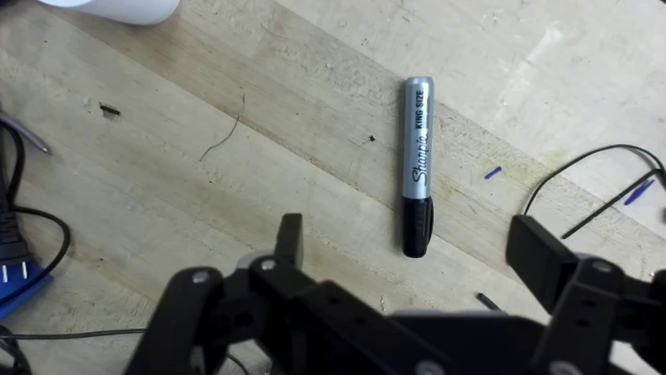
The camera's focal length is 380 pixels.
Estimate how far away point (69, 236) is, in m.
0.338
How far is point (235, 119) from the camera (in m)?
0.305
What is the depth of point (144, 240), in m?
0.335
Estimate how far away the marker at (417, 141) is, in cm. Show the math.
Actual span ≈ 13.8 cm
Edges: (417, 257), (418, 76)
Apparent span = √((418 - 417)² + (257 - 76)²) = 181 px
Depth = focal length × actual span / apparent span = 380 × 13.8 / 181 = 29.0 cm
